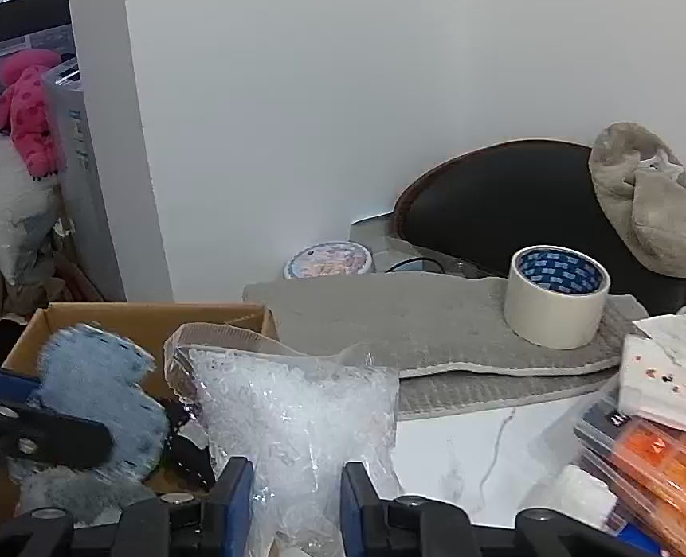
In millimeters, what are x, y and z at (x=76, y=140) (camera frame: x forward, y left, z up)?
(1254, 610, 331)

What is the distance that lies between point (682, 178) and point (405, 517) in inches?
33.36

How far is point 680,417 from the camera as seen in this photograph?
1.005 feet

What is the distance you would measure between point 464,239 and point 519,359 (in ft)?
1.712

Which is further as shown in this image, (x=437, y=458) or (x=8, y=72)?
(x=8, y=72)

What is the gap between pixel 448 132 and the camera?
1.039 m

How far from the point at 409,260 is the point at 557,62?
41.6 cm

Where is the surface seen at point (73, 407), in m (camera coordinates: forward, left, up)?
(0.201, 0.100, -0.047)

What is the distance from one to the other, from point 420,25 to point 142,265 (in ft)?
1.899

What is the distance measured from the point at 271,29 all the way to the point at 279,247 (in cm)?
32.3

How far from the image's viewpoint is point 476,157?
37.37 inches

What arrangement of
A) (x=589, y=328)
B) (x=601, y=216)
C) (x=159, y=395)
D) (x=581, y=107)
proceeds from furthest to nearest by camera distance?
(x=581, y=107), (x=601, y=216), (x=589, y=328), (x=159, y=395)

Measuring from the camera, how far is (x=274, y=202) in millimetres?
850

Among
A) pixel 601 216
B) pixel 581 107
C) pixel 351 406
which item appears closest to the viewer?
pixel 351 406

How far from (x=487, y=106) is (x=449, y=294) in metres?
0.603

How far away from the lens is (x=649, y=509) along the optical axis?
0.941 ft

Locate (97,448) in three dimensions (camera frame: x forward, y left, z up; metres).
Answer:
(0.189, 0.086, -0.059)

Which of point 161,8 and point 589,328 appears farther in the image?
point 161,8

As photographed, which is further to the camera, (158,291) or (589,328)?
(158,291)

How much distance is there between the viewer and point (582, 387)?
42.9 centimetres

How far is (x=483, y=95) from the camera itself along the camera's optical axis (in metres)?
0.996

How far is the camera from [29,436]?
160mm

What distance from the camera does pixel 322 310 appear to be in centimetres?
49.8
